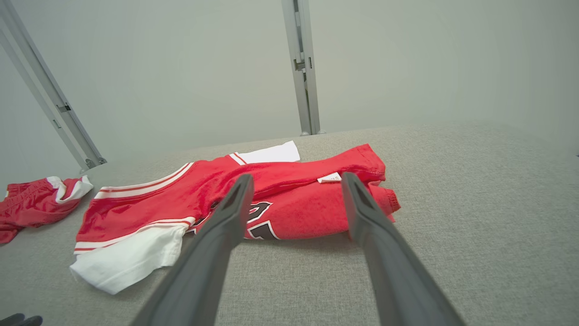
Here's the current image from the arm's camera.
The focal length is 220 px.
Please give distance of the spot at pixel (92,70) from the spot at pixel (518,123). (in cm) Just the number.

158.5

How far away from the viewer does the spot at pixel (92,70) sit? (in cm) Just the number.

84.1

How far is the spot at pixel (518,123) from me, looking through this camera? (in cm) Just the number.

74.2

